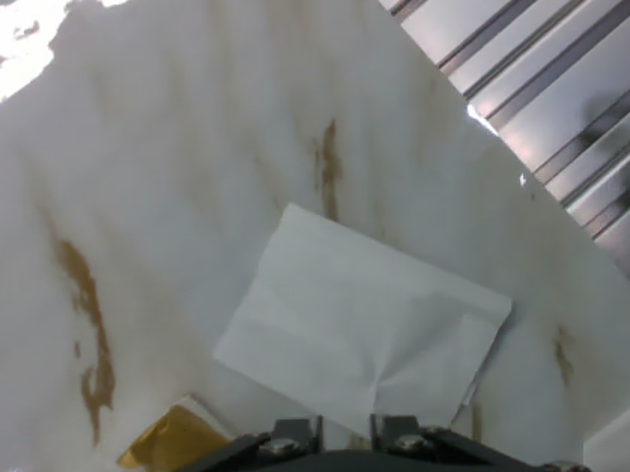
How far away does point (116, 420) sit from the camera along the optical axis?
348mm

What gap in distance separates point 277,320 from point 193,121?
0.11 metres

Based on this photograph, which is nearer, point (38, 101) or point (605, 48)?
point (605, 48)

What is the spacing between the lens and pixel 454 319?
33.1cm

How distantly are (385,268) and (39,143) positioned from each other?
18.5cm

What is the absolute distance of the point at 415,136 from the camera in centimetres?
33.5

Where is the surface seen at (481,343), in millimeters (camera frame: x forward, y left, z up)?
(329, -82, -53)

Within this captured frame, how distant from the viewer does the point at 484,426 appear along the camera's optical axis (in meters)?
0.33

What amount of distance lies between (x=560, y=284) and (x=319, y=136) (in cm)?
14.0

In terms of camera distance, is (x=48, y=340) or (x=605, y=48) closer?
(x=605, y=48)

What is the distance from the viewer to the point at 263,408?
34.0cm

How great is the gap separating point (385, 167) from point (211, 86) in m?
0.10

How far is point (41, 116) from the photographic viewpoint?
355 mm

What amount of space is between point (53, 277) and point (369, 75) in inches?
7.40

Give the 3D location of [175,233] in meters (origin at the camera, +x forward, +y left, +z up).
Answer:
(0.347, 0.070, 0.001)

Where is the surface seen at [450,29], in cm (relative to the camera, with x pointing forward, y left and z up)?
(33.4, -6.7, 10.3)

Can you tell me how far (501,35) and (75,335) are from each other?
10.23 inches

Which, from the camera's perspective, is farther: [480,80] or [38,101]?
[38,101]

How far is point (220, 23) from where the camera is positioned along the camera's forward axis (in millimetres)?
346

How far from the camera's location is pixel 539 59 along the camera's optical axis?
0.33 meters

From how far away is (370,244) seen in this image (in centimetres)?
33.6
